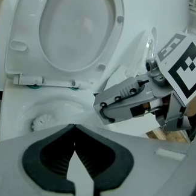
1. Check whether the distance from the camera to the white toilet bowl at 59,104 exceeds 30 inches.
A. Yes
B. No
B
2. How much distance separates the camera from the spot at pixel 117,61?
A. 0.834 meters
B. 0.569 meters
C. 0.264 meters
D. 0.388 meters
A
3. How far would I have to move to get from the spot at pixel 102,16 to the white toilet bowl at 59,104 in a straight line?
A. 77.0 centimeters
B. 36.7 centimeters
B
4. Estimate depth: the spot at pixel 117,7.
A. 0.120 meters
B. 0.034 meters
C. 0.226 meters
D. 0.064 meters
C
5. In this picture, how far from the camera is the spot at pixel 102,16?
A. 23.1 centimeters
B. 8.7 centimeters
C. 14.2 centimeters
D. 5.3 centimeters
A
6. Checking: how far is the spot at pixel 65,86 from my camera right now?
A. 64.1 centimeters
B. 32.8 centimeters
B
